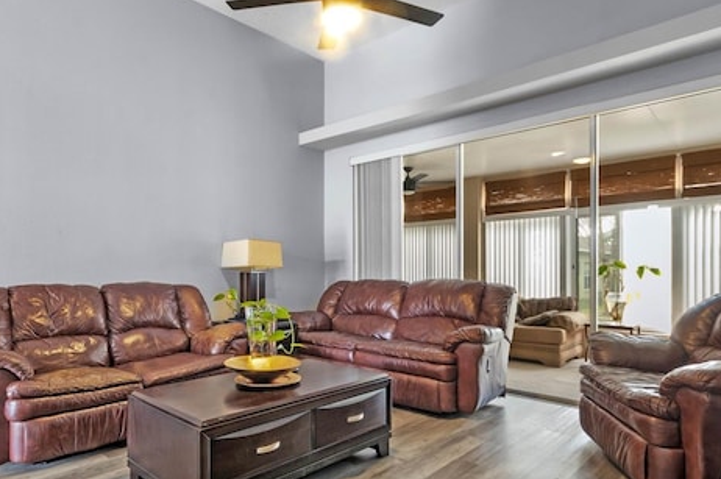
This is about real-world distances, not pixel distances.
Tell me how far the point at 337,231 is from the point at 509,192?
7.01ft

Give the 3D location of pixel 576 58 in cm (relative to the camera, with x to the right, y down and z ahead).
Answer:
(168, -141, 399)

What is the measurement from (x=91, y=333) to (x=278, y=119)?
337cm

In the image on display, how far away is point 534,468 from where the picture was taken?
267 cm

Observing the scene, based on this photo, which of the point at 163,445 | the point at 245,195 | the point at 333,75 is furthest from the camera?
the point at 333,75

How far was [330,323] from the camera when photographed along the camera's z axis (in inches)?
199

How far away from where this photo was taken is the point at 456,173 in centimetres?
520

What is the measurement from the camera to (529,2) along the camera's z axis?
471 centimetres

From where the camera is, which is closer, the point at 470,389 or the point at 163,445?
the point at 163,445

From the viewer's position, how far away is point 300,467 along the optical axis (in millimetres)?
2256

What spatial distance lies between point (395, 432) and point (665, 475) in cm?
157

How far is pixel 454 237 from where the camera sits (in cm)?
527

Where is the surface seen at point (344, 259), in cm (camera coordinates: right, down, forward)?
(-23, 28, 611)

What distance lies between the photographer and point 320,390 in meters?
2.40

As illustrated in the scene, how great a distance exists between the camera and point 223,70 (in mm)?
5162

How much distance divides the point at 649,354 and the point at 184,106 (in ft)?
14.7

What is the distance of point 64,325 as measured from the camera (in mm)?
3294

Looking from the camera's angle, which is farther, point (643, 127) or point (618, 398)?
point (643, 127)

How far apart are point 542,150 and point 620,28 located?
1.13m

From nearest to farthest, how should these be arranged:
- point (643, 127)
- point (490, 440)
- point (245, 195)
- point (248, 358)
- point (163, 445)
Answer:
1. point (163, 445)
2. point (248, 358)
3. point (490, 440)
4. point (643, 127)
5. point (245, 195)

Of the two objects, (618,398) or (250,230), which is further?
(250,230)

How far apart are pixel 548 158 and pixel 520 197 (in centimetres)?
56

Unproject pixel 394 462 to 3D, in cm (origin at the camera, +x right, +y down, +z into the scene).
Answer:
(19, 132, 270)
